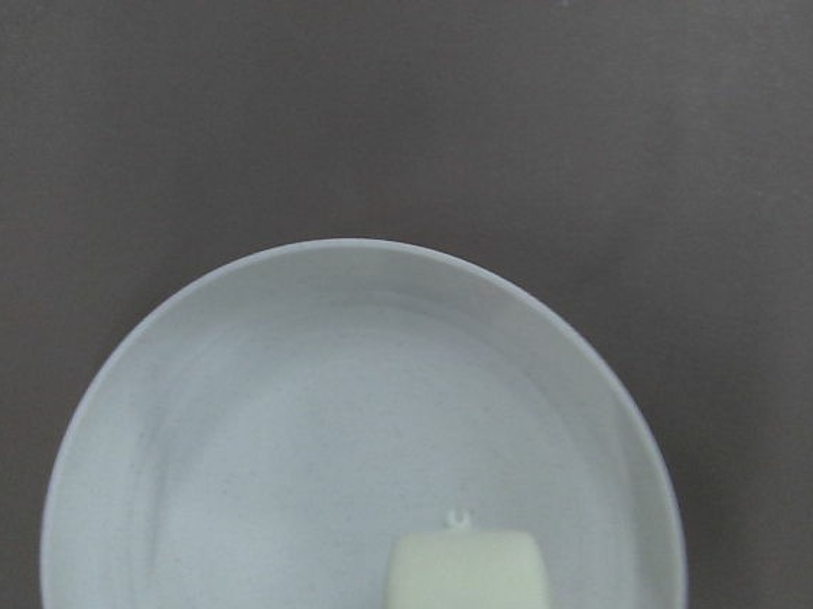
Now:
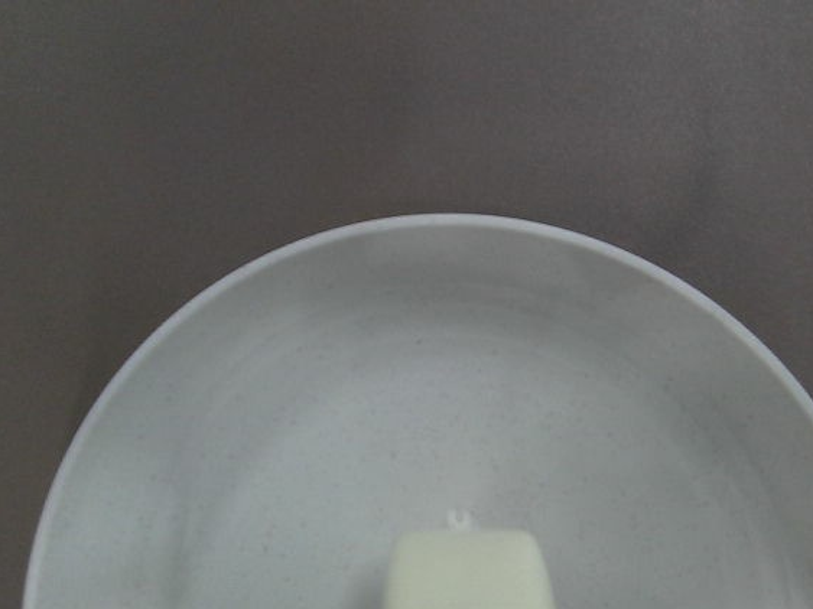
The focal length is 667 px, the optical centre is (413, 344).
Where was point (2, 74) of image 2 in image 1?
[44, 130]
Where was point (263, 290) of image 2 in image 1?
[220, 295]
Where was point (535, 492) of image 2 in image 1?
[425, 453]
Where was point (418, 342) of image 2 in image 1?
[340, 336]
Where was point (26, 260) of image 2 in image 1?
[58, 271]
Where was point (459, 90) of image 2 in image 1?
[382, 143]
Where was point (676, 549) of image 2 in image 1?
[531, 499]
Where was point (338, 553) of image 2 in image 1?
[277, 495]
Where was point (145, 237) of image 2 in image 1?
[144, 254]
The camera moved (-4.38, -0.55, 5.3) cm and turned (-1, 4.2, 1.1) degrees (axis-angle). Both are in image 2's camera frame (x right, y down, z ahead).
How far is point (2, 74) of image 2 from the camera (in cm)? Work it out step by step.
In image 1: (44, 130)
Lens distortion: small
With the camera's turn undone = (44, 130) rotated by (1, -4.2, -1.1) degrees = (-30, 115)
Disparity in y = 115 − 74 = 41 px
Pixels from centre = 115 − 344 = -229 px
Depth = (focal length × move down − pixels from centre × move ahead) / disparity = (667 × (-0.55) − (-229) × 5.3) / 41 = (-366.85 − (-1213.7)) / 41 = 846.85 / 41 = 20.7 cm
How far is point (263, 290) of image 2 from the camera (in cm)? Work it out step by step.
In image 1: (220, 295)
Lens distortion: small
With the camera's turn undone = (220, 295) rotated by (1, -4.2, -1.1) degrees = (164, 286)
Disparity in x = 164 − 263 = -99 px
Pixels from centre = 164 − 413 = -249 px
Depth = (focal length × move right − pixels from centre × move ahead) / disparity = (667 × (-4.38) − (-249) × 5.3) / (-99) = (-2921.46 − (-1319.7)) / (-99) = -1601.76 / (-99) = 16.2 cm
